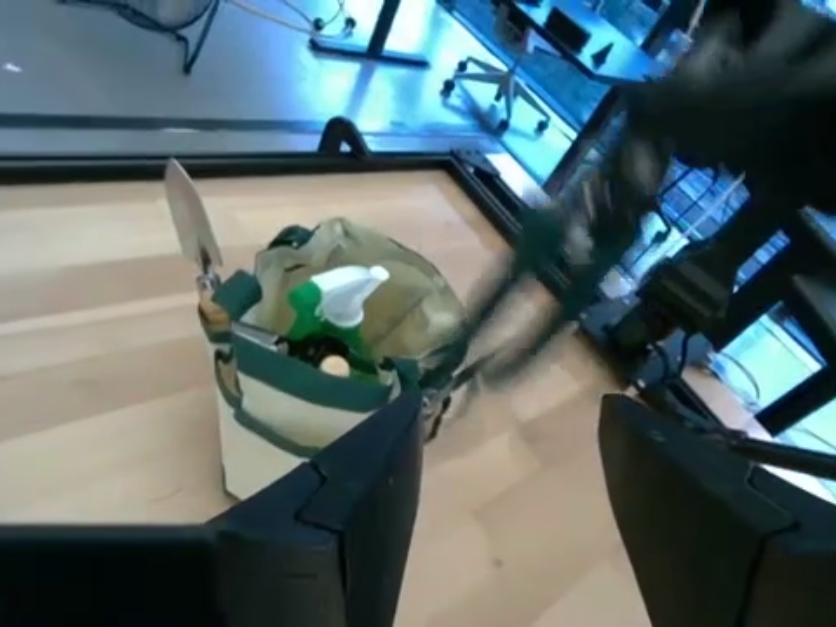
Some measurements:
Question: how far forward along the tool axis is the bag located at 288,406 relative to the finger tips
A) 583 mm B) 100 mm C) 324 mm D) 181 mm
Answer: D

Question: What is the forward (approach-axis) distance from the jaw tips to the green spray bottle located at 326,298?
A) 954 mm B) 454 mm C) 102 mm D) 216 mm
Answer: D

Question: For the next grasp on the green spray bottle located at 326,298, shift left or shift right?
A) left B) right
Answer: A

Question: How far should the hand move laterally to line up with the bag located at 288,406?
A) 105 mm to the left B) 105 mm to the right
Answer: A

